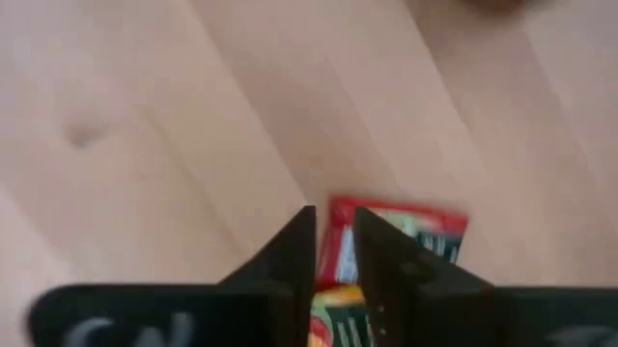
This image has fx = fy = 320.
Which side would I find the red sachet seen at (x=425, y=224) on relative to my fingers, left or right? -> Right
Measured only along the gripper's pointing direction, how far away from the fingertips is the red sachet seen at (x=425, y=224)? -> 2.2 inches
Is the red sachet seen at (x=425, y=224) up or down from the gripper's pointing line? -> Down
